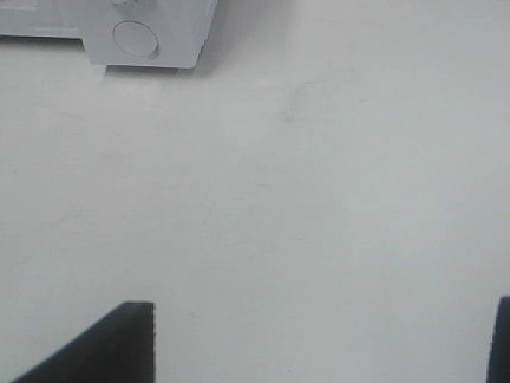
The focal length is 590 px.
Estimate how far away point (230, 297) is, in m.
0.390
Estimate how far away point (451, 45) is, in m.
0.565
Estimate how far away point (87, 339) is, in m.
0.098
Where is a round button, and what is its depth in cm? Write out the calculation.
Position in the image: (136, 39)
Edge pixels: (115, 39), (156, 39)
Apparent span = 156 − 115 = 41 px
Real span ≈ 3.4 cm
Depth = focal length × real span / apparent span = 590 × 3.4 / 41 = 48.9 cm
